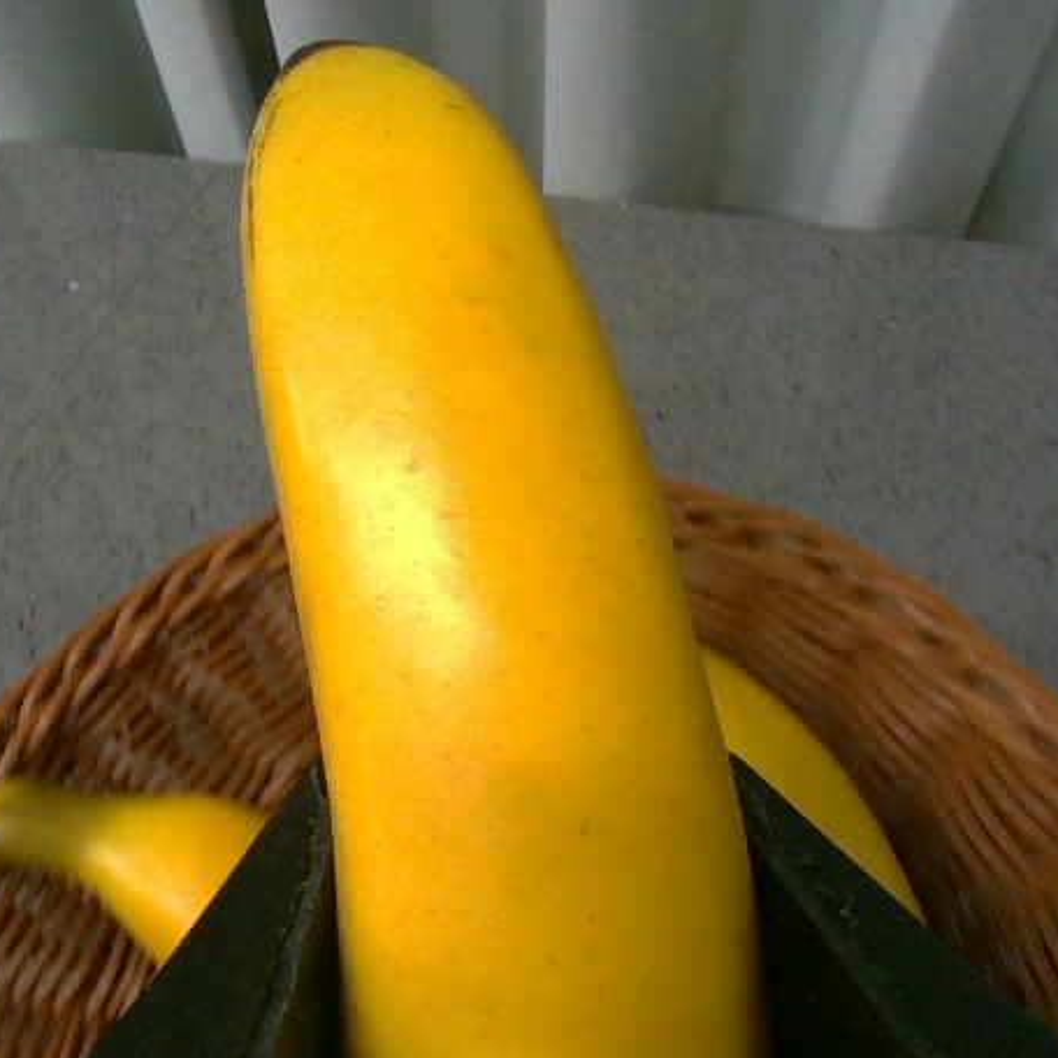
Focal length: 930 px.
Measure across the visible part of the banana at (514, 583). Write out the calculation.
True size ≈ 3.4 cm
Endpoints: (298, 614), (677, 560)
Size in the image = sqrt((677 - 298)^2 + (614 - 560)^2) = 383 px
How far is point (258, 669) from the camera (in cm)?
23.2
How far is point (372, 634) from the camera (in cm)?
7.6
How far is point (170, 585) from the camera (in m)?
0.215
